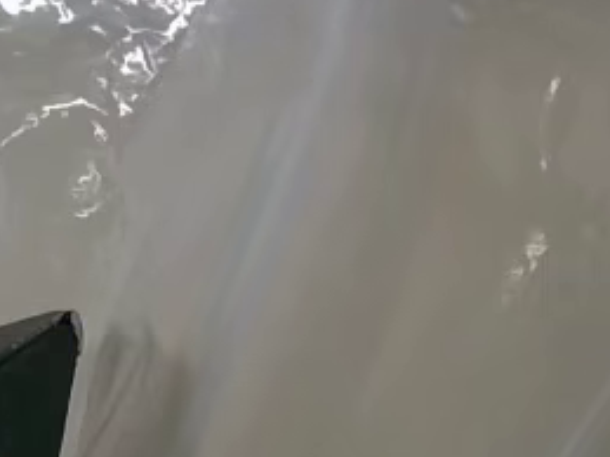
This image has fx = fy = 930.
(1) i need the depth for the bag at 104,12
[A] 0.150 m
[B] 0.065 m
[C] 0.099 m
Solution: A
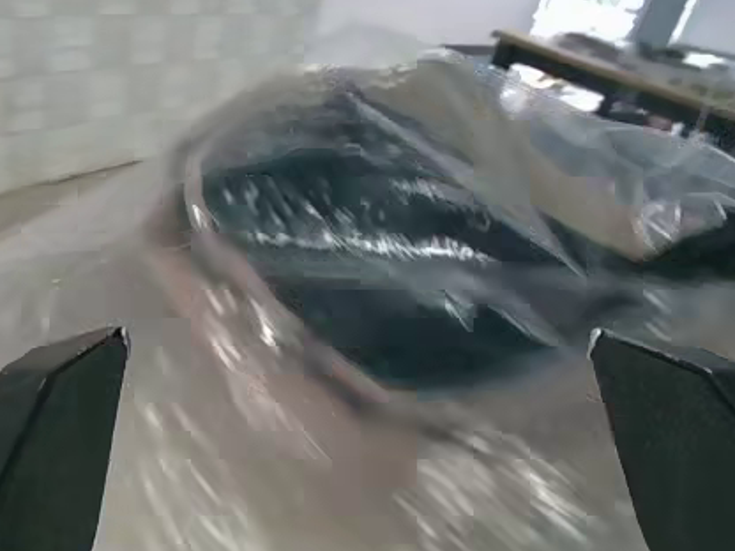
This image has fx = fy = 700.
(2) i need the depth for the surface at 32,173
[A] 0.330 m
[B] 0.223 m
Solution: A
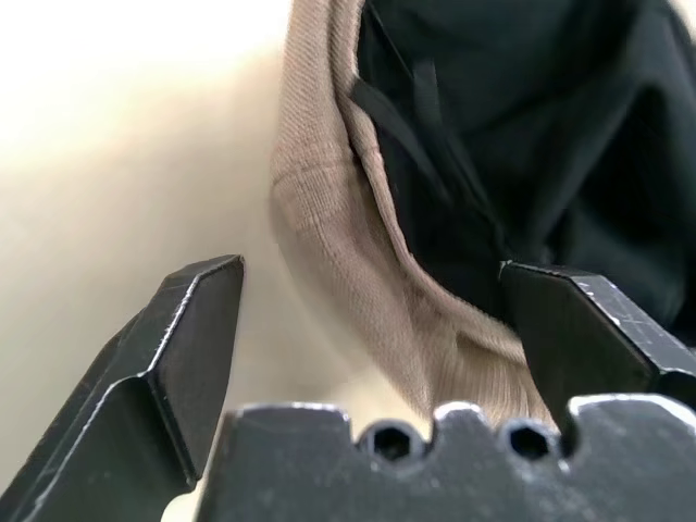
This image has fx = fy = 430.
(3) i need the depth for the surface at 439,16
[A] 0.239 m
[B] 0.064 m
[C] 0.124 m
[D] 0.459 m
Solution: C
